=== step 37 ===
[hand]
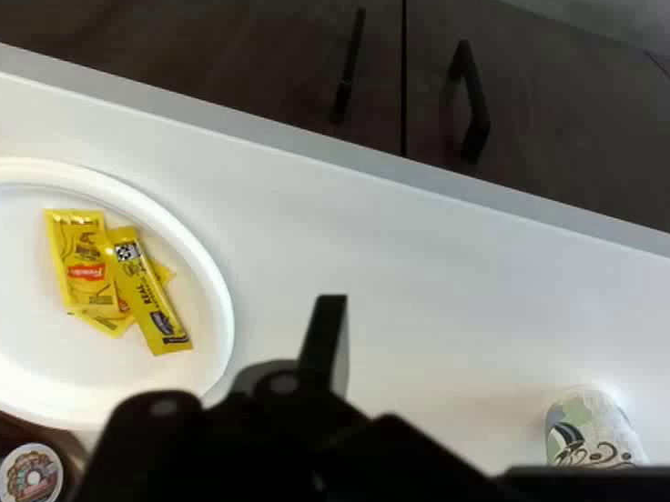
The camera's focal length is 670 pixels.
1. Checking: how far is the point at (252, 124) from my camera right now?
422 millimeters
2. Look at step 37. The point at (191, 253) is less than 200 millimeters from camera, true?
no
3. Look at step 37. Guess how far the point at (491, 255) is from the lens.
433 millimeters
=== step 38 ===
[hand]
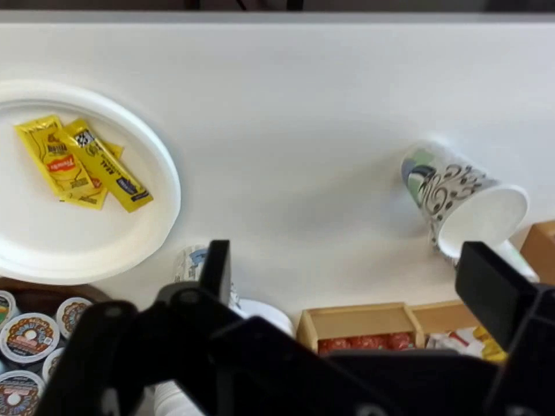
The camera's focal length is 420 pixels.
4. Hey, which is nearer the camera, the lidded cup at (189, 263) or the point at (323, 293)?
the lidded cup at (189, 263)
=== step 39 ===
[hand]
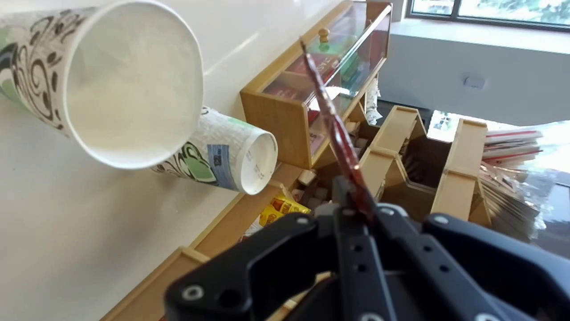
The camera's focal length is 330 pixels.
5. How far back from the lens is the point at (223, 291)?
87 millimeters
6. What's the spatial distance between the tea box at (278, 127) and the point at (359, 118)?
367 millimeters
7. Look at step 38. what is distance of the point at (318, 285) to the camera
577 millimeters
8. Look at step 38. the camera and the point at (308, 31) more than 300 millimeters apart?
yes
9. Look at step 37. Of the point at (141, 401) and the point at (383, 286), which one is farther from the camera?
the point at (383, 286)
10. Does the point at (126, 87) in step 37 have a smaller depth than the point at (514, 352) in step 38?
no
